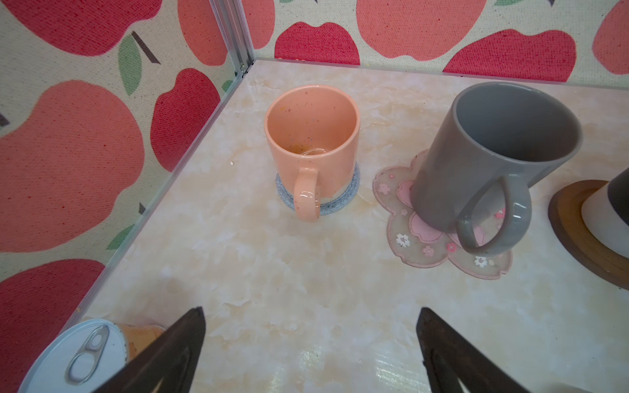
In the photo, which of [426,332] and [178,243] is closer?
[426,332]

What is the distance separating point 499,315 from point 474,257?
0.049 meters

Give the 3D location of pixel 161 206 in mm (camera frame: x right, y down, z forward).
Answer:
(-195, 17, 289)

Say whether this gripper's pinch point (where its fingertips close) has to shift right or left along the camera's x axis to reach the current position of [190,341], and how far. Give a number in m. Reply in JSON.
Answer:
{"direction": "left", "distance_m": 0.047}

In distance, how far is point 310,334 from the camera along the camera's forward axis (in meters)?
0.203

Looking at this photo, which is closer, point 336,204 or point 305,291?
point 305,291

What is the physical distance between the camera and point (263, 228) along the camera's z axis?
26.1 cm

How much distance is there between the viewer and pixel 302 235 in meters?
0.252

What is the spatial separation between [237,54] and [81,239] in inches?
16.04

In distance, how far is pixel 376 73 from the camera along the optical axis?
38.8 centimetres

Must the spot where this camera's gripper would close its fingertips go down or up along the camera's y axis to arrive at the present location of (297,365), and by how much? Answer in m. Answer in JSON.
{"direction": "down", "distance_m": 0.091}

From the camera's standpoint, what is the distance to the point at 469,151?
0.156 metres

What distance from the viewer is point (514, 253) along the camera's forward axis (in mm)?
221

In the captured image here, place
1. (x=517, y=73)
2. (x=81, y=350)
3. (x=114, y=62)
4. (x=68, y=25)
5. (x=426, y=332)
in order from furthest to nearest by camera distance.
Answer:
(x=517, y=73)
(x=114, y=62)
(x=68, y=25)
(x=81, y=350)
(x=426, y=332)

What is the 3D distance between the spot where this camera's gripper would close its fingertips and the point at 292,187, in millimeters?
143

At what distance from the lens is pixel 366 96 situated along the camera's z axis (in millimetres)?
362

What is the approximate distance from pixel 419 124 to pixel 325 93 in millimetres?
173

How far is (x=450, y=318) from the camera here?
7.83 inches

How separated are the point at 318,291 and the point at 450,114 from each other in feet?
0.615

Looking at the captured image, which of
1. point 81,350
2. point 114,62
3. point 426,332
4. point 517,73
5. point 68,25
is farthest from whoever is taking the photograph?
point 517,73

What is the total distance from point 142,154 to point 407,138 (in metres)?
0.386

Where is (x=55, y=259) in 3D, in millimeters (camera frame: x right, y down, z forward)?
(-290, 72, 250)

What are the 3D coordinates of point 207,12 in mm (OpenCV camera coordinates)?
(-186, -307, 400)

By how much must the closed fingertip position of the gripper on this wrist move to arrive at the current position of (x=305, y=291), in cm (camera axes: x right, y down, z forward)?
(-0.5, 4.3, 12.6)

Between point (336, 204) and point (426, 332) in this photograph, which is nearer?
point (426, 332)

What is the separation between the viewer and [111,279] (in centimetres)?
24.5

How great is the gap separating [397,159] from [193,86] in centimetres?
36.7
